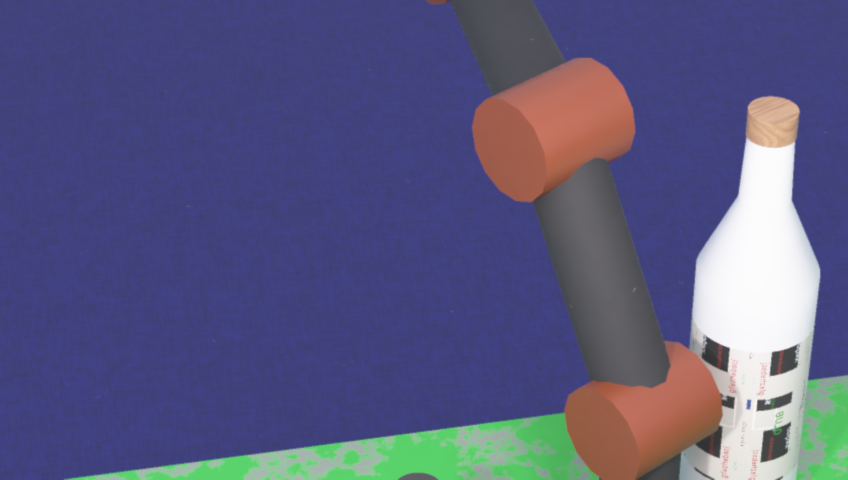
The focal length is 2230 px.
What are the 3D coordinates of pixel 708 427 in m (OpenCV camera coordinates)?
(0.172, 0.114, 1.350)

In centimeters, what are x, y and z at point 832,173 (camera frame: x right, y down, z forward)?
(55.6, -9.0, 302.9)

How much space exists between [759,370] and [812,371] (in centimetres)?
133.6

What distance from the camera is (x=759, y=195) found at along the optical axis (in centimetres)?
132.5

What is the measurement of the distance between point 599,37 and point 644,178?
381mm

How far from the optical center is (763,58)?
10.755 feet

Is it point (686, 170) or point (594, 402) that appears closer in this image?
point (594, 402)

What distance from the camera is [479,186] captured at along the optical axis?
3010mm

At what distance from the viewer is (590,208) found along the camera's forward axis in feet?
4.268

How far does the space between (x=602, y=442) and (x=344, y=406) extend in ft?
4.310

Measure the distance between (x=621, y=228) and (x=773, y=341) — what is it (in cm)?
12.7

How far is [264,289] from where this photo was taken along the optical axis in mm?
2823

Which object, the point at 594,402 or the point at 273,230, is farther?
the point at 273,230

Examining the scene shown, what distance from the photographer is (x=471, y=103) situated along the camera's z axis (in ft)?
10.440

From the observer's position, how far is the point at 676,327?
275.3 cm

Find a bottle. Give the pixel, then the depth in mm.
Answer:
[756, 312], 1346 mm

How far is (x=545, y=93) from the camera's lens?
1.287 metres

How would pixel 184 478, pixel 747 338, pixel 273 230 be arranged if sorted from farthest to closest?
pixel 273 230, pixel 184 478, pixel 747 338
